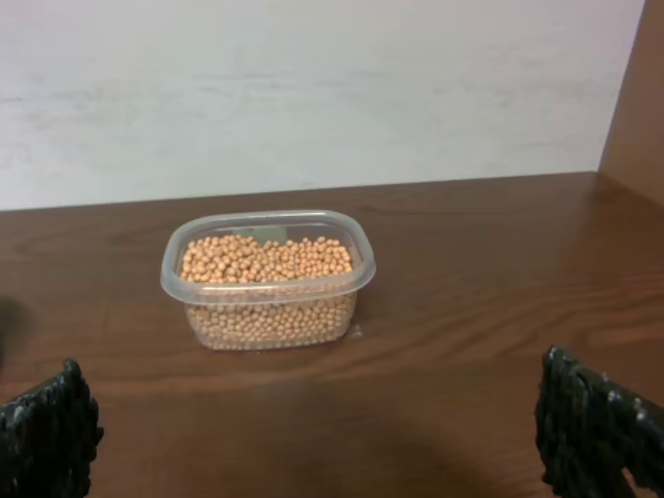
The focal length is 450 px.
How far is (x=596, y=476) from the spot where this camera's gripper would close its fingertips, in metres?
0.05

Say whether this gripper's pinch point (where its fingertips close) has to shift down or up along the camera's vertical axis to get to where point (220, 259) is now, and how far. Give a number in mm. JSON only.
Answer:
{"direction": "up", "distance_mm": 26}

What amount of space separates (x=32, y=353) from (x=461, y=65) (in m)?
0.59

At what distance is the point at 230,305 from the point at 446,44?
468 mm

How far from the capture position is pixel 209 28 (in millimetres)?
512

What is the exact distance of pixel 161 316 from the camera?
1.271 ft

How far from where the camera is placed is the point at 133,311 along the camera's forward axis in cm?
39.2

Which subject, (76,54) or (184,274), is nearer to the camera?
(184,274)

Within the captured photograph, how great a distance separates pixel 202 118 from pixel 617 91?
60.2 centimetres

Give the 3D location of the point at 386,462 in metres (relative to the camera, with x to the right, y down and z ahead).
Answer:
(0.033, 0.130, 0.275)

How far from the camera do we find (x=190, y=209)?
57.3 centimetres

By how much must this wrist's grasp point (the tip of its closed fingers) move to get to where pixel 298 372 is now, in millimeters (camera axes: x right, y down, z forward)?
(-20, 59, 242)

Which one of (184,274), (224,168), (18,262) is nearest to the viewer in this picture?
(184,274)

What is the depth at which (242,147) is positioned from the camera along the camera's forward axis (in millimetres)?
589

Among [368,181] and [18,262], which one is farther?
[368,181]

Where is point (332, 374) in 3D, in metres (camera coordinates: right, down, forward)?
(0.000, 0.093, 0.336)

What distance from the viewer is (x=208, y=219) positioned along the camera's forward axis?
1.274ft

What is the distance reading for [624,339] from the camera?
0.38 m

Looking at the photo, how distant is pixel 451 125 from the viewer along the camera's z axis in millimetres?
645

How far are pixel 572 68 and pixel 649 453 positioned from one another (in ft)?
2.33

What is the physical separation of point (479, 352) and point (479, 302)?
6.9 centimetres

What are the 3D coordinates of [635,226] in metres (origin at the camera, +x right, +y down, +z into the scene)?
(0.369, -0.028, 0.565)

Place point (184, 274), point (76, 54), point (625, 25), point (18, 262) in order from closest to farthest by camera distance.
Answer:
point (184, 274) < point (18, 262) < point (76, 54) < point (625, 25)

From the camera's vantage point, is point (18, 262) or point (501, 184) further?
point (501, 184)

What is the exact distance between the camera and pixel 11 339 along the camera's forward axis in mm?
355

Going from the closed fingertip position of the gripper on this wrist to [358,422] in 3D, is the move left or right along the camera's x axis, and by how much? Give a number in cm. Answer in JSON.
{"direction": "right", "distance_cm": 2.3}

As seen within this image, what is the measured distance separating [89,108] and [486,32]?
511mm
